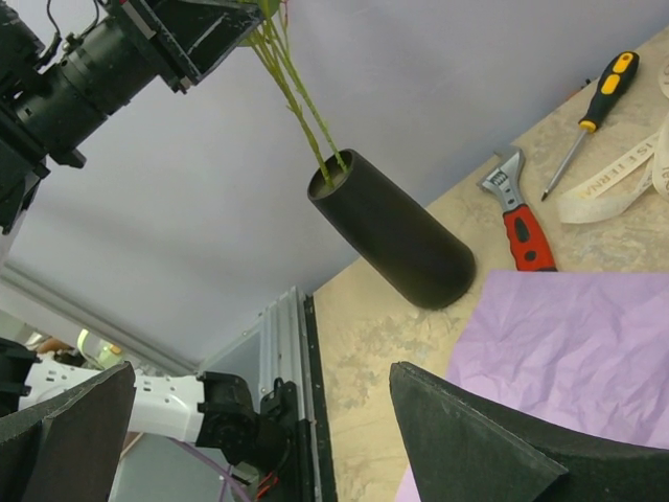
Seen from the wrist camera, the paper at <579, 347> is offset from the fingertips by 0.277 metres right.
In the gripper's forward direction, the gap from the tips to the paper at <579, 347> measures 0.151 metres.
